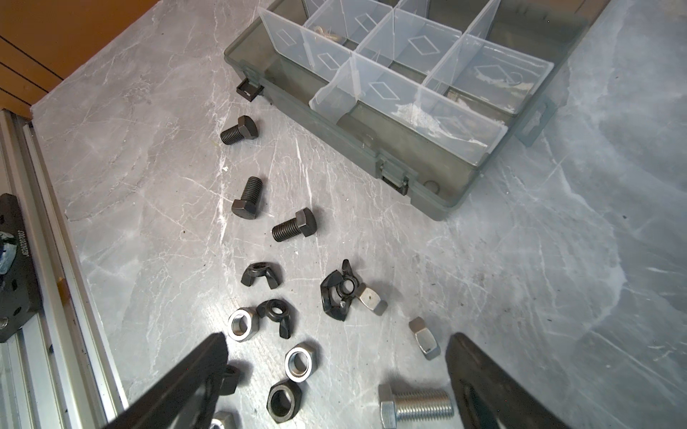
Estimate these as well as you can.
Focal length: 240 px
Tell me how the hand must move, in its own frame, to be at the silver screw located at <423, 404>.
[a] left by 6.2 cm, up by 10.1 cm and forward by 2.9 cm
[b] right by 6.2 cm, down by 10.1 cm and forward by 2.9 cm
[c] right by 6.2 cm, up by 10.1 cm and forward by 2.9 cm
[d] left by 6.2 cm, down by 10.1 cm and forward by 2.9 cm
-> [b]
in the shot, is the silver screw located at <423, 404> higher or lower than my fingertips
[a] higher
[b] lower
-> [b]
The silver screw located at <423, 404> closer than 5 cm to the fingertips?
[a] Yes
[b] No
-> [b]
